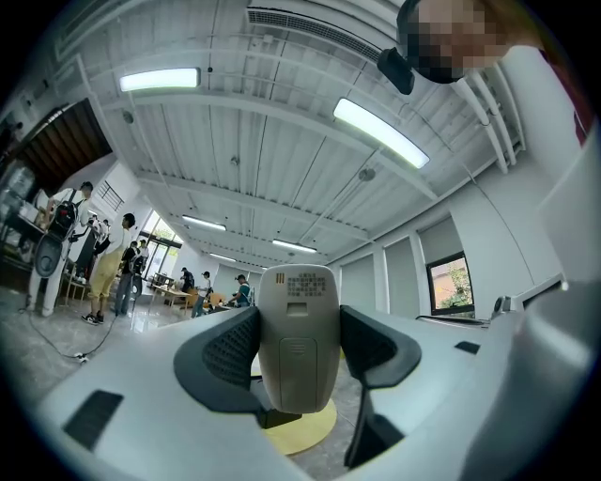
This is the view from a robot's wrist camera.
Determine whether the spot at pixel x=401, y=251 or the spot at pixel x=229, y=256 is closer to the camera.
spot at pixel x=401, y=251
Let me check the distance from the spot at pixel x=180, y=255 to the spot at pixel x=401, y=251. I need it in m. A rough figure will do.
7.6
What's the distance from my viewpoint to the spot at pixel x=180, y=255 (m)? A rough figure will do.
5.0
